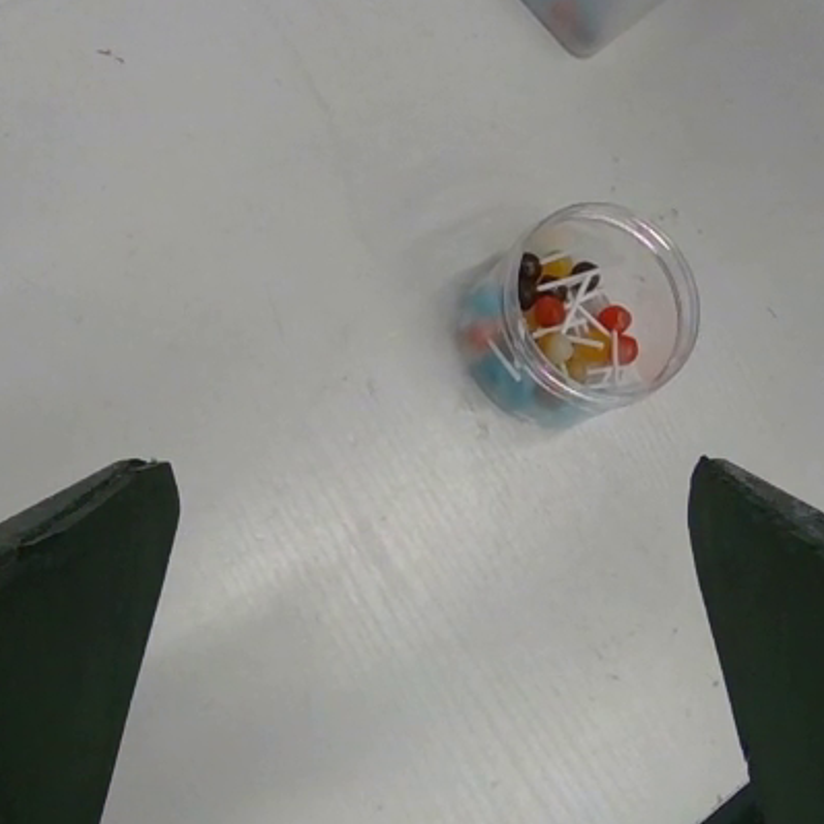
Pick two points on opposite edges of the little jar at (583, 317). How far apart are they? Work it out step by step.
True span: about 10.0 cm
Edges: (485, 393), (675, 247)
Span in pixels = sqrt((675 - 485)^2 + (393 - 247)^2) = 240 px
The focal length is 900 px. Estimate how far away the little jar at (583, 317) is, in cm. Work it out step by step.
Distance = focal length * true span / span in pixels = 900 * 10.0 / 240 = 37.5 cm
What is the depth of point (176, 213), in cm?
37.6
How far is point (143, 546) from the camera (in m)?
0.14
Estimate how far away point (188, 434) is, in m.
0.35
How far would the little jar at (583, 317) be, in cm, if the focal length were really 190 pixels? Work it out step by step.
Distance = focal length * true span / span in pixels = 190 * 10.0 / 240 = 7.9 cm
